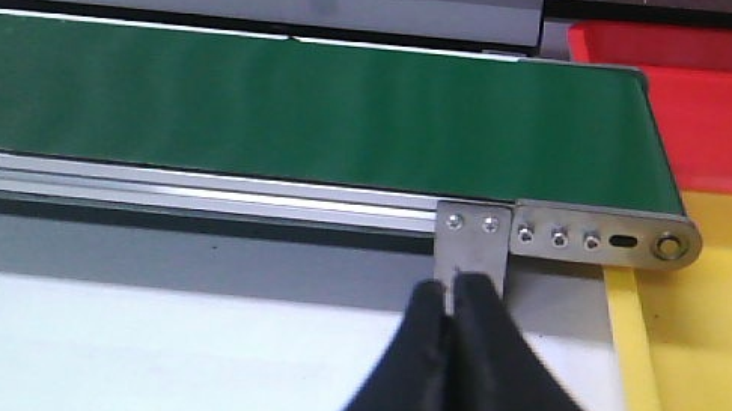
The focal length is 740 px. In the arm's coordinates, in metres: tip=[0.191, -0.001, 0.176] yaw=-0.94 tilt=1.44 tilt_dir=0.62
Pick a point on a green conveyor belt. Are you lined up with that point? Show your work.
Green conveyor belt: at (428, 124)
Spot straight below the gripper: below the picture
Offset right in the picture ≈ -0.009 m
Offset up in the picture ≈ 0.248 m
Picture right, in the arm's axes = (cos(yaw), sin(yaw)) = (cos(-0.94), sin(-0.94)) = (0.590, -0.808)
Picture up, in the arm's axes = (-sin(yaw), cos(yaw)) = (0.808, 0.590)
Move = offset right × picture right + offset up × picture up = -0.009 × (0.590, -0.808) + 0.248 × (0.808, 0.590) = (0.195, 0.154) m
New position = tip + move = (0.191, -0.001) + (0.195, 0.154) = (0.386, 0.153) m
Length of the move = √(0.195² + 0.154²) = 0.248 m
Lined up (within 0.02 m)? 0.248 ≥ 0.02, so no
